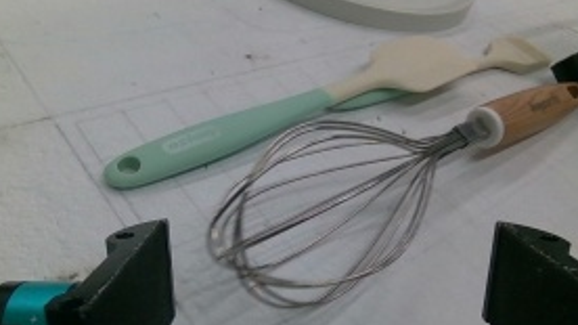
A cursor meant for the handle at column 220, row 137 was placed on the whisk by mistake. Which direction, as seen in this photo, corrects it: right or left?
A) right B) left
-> B)
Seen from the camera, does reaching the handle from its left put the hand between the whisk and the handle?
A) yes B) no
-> B)
